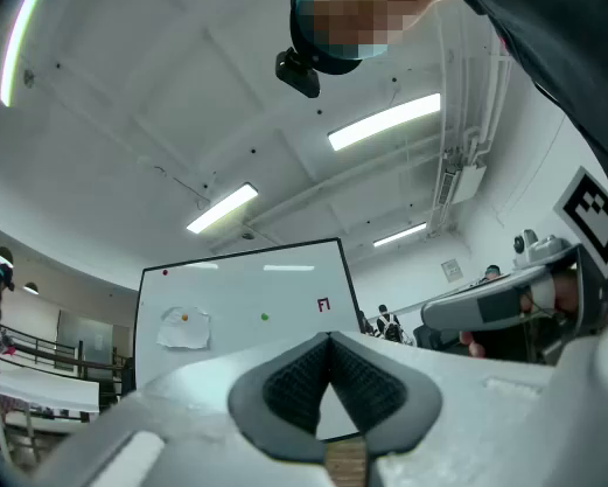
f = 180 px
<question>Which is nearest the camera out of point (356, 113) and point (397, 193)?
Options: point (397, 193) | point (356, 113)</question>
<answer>point (356, 113)</answer>
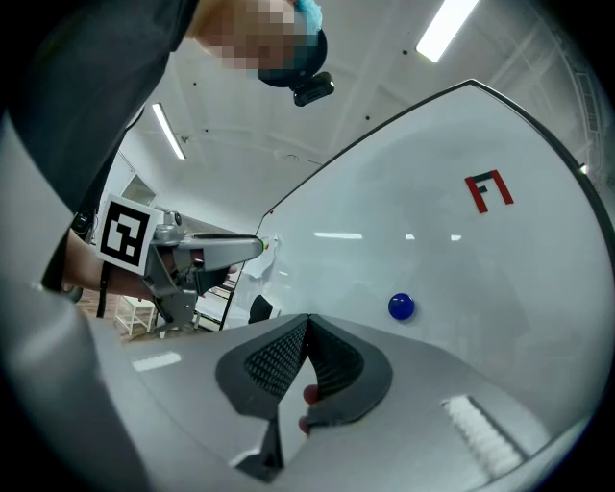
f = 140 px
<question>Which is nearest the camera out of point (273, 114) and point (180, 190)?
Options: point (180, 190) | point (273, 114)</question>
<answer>point (273, 114)</answer>
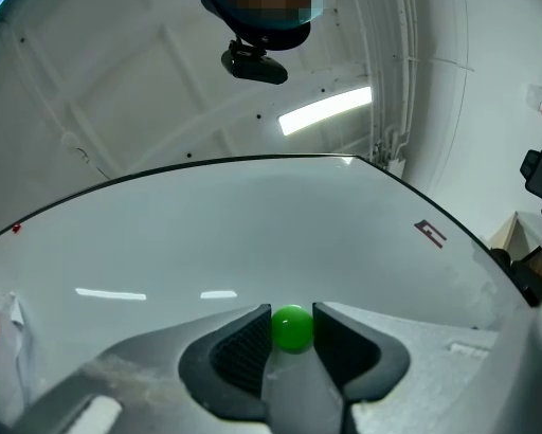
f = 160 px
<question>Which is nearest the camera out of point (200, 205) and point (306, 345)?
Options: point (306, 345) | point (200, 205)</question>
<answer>point (306, 345)</answer>
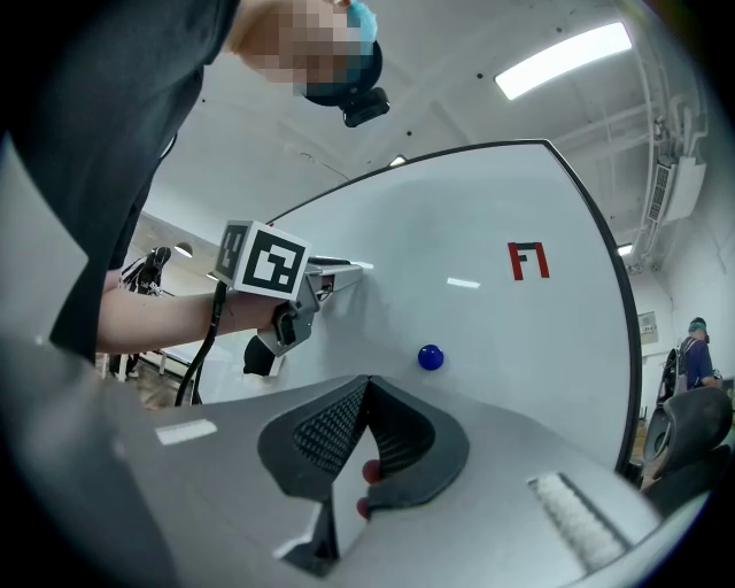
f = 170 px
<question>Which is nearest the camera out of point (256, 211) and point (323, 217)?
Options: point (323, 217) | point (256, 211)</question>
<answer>point (323, 217)</answer>
